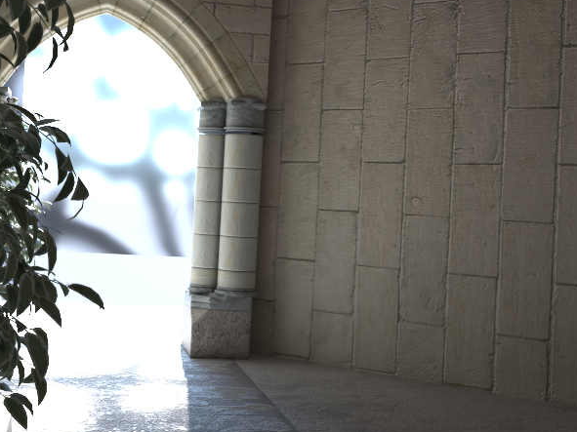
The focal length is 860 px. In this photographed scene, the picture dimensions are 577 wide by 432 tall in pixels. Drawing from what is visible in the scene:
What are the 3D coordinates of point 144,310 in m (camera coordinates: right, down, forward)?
(-1.38, 0.91, 8.21)

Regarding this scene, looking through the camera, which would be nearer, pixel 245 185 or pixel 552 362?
pixel 552 362

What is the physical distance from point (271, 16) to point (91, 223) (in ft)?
8.35

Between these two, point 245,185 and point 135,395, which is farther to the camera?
point 245,185

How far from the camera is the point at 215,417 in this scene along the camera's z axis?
413 centimetres

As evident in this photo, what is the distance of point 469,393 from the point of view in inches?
203

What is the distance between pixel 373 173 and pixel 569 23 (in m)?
1.47

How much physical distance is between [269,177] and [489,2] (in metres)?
1.86

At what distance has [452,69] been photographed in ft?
17.8

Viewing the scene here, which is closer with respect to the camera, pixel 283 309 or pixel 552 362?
pixel 552 362

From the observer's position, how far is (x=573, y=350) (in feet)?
16.4

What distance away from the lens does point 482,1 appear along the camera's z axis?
5.33 m

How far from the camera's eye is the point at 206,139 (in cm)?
594

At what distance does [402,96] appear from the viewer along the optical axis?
5.59 m

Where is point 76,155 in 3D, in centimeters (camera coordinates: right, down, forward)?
(-184, -53, 739)

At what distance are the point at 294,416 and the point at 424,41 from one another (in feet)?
8.45

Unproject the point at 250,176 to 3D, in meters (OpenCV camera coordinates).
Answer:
(-0.26, -0.26, 5.82)

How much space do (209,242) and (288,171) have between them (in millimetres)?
739

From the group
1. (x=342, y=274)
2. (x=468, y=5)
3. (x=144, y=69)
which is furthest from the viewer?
(x=144, y=69)

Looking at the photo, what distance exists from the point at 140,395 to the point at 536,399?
2.29 m

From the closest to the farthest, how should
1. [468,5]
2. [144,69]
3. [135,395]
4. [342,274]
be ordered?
[135,395]
[468,5]
[342,274]
[144,69]

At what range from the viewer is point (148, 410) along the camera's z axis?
4196 mm

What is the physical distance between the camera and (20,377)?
1.49 meters
